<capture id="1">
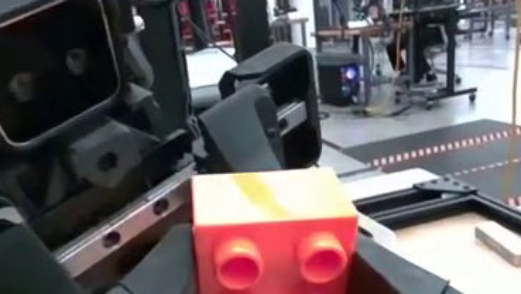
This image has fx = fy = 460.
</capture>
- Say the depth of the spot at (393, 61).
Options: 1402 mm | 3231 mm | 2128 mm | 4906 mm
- 4906 mm
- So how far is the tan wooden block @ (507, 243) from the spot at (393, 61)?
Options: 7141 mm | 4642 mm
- 4642 mm
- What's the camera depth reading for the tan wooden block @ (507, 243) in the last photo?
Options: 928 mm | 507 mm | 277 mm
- 507 mm
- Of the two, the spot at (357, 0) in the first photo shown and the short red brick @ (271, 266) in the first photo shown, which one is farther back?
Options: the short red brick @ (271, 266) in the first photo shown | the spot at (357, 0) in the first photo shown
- the spot at (357, 0) in the first photo shown
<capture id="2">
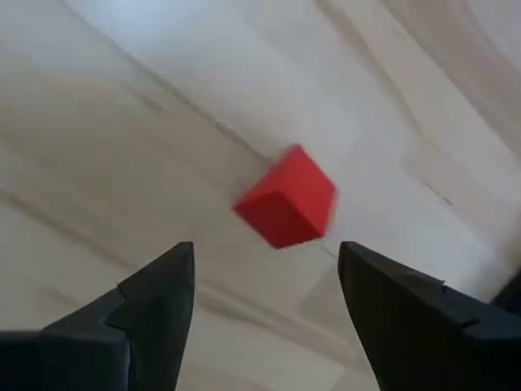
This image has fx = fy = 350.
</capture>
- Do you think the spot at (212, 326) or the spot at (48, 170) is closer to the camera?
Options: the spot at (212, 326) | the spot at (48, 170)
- the spot at (48, 170)
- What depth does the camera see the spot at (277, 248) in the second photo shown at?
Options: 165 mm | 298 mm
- 165 mm
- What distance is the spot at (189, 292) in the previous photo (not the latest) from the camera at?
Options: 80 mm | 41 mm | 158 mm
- 80 mm
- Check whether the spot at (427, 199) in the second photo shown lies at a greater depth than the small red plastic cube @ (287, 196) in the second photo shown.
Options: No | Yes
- Yes
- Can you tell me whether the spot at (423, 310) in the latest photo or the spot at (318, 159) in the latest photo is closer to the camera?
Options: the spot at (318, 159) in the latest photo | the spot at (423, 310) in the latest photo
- the spot at (423, 310) in the latest photo
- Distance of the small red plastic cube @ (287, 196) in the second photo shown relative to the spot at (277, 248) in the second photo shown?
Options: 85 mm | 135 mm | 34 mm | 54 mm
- 34 mm
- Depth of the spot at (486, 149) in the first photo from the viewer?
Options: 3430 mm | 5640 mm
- 3430 mm
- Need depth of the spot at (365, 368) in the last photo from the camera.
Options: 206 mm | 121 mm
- 206 mm
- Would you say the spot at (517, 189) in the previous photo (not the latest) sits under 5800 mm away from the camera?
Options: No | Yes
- Yes
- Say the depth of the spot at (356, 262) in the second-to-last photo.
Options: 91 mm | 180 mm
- 91 mm
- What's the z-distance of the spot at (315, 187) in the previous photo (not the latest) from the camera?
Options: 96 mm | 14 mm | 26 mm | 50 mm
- 96 mm
